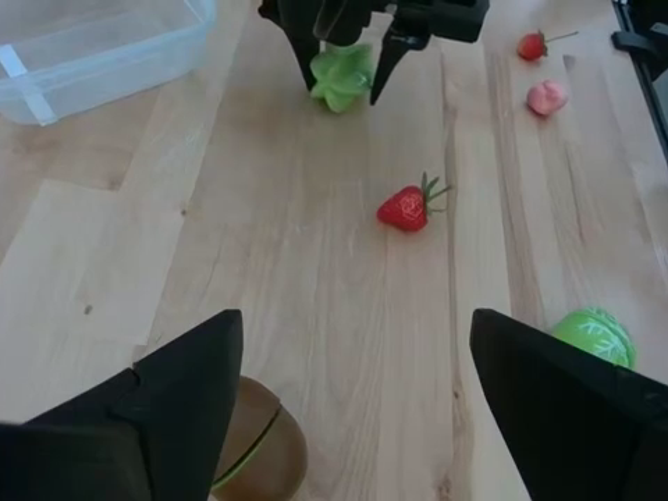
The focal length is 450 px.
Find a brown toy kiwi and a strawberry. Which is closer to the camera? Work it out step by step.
Brown toy kiwi: at (263, 459), depth ≈ 20.3 cm
Strawberry: at (405, 210), depth ≈ 31.1 cm
Depths: 20.3 < 31.1
Answer: brown toy kiwi
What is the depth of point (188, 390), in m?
0.07
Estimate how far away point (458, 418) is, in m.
0.27
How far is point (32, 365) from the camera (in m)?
0.24
